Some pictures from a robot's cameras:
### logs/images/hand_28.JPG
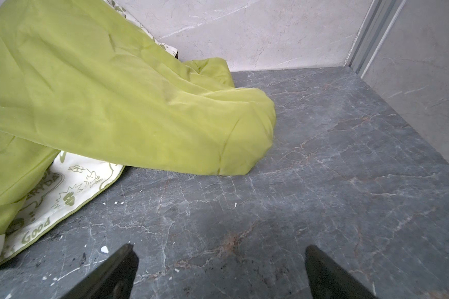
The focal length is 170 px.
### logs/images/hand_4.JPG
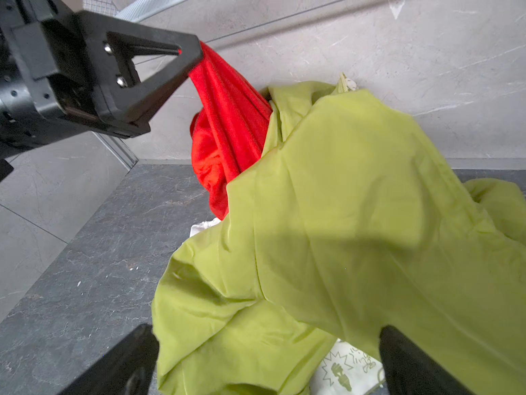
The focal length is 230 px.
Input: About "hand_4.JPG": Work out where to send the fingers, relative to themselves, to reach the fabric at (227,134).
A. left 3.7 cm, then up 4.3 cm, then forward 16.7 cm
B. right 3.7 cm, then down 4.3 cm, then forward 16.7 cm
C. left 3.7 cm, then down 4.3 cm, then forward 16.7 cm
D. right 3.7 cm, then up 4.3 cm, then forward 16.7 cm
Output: A.
